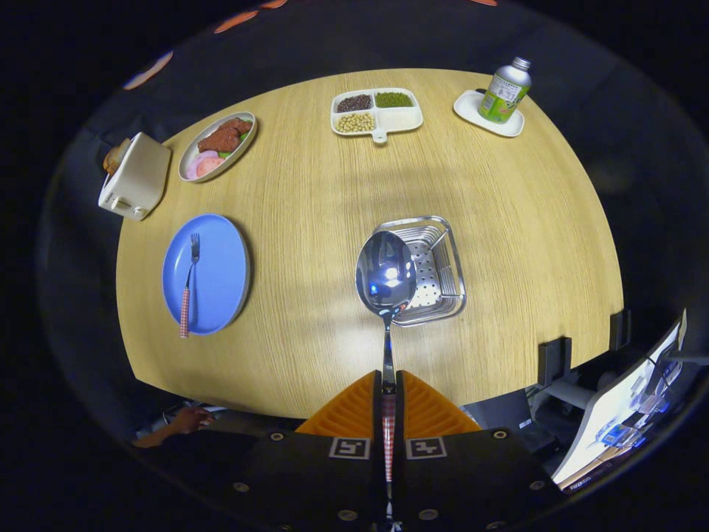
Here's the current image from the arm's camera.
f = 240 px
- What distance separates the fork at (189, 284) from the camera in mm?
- approx. 344 mm
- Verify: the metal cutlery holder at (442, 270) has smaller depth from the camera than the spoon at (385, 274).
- no
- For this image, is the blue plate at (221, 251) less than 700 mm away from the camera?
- yes
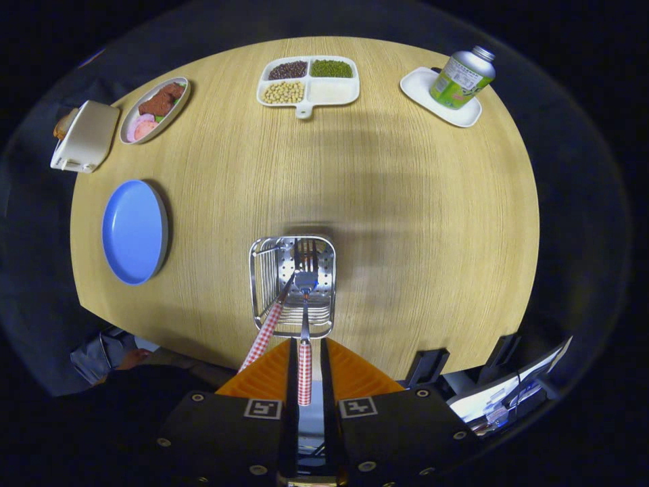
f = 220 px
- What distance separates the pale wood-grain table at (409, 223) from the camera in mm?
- approx. 269 mm
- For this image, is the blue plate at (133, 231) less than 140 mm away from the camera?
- no
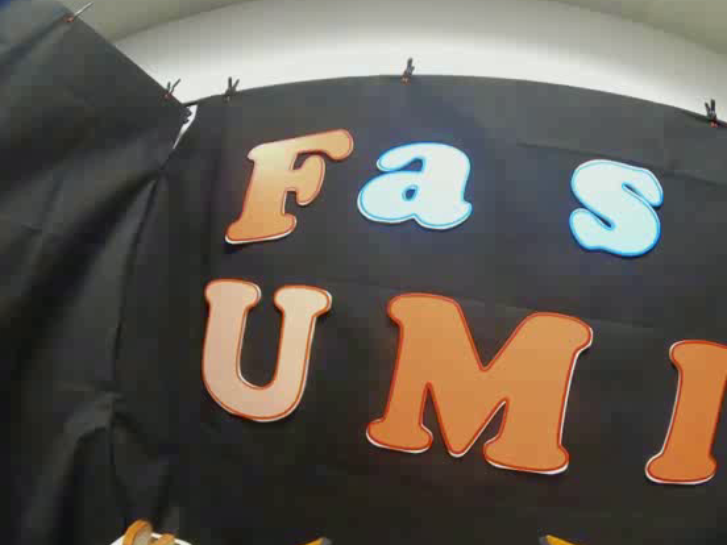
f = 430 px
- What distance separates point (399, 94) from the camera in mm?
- approx. 897 mm
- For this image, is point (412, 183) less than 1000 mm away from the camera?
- yes
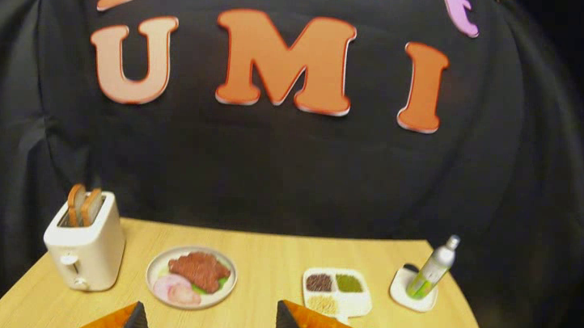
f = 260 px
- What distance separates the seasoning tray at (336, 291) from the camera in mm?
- approx. 515 mm
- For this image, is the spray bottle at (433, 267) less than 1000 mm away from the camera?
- yes
